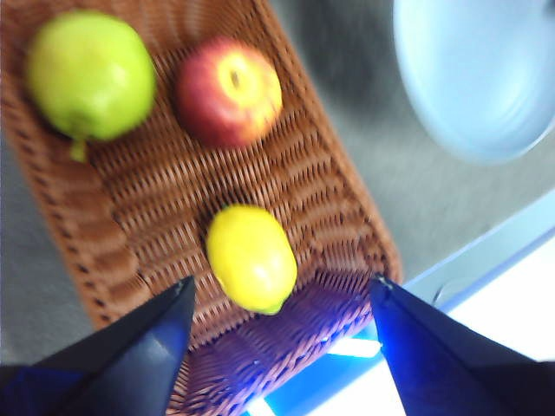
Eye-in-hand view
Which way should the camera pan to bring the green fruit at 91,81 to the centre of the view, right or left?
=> Left
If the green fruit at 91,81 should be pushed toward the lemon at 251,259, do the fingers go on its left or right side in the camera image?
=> Left
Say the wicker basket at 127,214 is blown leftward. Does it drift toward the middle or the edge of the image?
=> The edge
